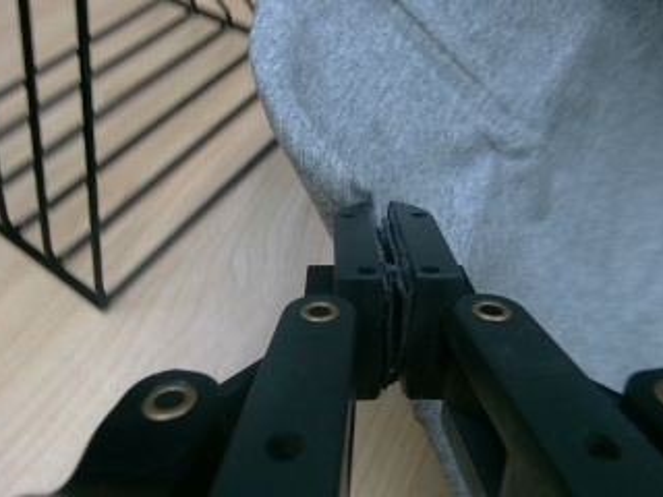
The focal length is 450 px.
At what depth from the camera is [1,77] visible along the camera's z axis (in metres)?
0.27

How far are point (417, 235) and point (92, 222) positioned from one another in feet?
0.43

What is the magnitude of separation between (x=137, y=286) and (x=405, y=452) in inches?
5.02

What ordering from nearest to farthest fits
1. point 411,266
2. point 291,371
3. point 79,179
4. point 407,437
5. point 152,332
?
point 291,371
point 411,266
point 407,437
point 152,332
point 79,179

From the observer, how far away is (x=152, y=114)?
0.25 meters

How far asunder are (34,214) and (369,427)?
0.18 metres

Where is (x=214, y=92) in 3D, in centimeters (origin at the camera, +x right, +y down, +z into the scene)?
(-6.8, -9.2, 26.5)

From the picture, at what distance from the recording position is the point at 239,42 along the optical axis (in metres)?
0.29

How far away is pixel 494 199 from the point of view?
0.18 metres

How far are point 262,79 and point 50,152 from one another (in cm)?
15.8

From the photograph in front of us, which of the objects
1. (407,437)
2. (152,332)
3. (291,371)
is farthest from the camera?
(152,332)

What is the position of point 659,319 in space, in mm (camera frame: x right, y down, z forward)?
(135, 29, 179)

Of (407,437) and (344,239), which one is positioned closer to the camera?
(344,239)

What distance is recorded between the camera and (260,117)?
0.25 meters

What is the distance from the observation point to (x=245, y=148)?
9.44 inches

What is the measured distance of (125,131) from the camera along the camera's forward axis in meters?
0.24

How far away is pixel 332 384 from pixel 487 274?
0.13 meters

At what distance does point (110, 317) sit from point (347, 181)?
0.12 meters

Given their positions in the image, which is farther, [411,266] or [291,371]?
[411,266]

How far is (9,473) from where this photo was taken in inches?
6.07

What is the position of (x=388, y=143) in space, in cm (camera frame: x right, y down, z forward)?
(2.2, -4.0, 17.1)

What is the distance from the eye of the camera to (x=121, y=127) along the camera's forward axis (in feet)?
0.81

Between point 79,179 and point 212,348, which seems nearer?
point 212,348
